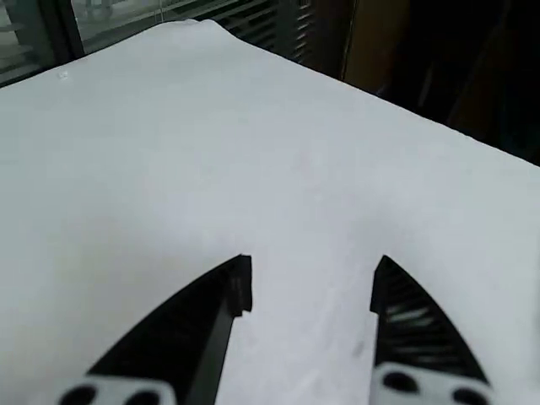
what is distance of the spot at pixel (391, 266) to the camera 12.2 cm.
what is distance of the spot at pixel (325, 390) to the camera 21.5 cm.
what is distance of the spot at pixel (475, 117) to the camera 102.1 cm.
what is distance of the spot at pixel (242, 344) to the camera 22.8 cm.
